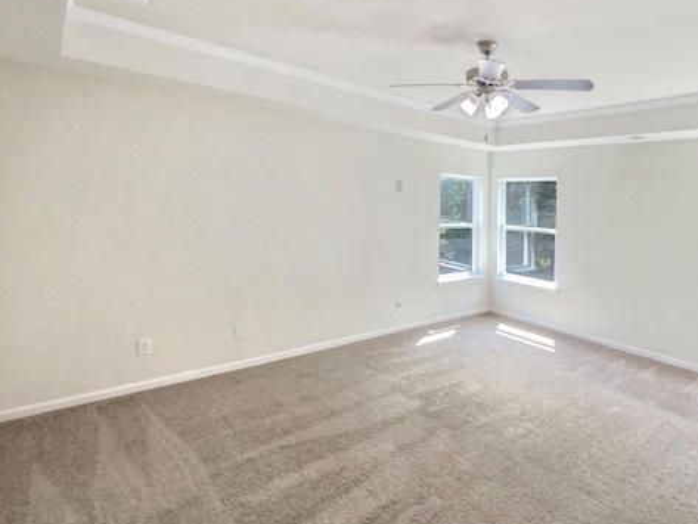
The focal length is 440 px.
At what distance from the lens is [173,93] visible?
3.58 m

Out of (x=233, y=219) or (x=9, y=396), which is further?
(x=233, y=219)

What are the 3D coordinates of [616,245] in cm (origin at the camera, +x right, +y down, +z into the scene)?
(294, -18, 462)

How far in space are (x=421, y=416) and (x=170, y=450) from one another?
1632 mm

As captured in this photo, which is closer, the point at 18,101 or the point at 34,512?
the point at 34,512

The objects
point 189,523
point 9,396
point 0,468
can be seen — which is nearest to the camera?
point 189,523

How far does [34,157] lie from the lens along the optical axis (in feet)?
10.3

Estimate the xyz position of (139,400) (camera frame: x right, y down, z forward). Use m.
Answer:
(-1.54, 1.02, 3.55)

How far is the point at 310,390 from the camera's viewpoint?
12.1 feet

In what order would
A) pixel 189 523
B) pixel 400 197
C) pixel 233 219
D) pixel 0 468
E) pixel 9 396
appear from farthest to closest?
pixel 400 197, pixel 233 219, pixel 9 396, pixel 0 468, pixel 189 523

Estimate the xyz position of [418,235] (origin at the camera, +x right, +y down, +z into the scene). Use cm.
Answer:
(86, -33, 531)

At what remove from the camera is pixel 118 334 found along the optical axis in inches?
141

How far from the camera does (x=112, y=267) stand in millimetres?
3505

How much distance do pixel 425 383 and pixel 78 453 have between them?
2436 mm

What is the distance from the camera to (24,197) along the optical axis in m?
3.15

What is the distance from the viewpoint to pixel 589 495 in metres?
2.32

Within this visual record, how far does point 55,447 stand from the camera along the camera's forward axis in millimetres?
2911

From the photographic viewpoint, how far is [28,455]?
9.30 ft

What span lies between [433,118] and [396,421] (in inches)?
124

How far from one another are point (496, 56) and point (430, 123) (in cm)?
169

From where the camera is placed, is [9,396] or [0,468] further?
[9,396]

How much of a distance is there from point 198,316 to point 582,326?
4.15 m

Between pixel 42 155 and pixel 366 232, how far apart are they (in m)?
2.84
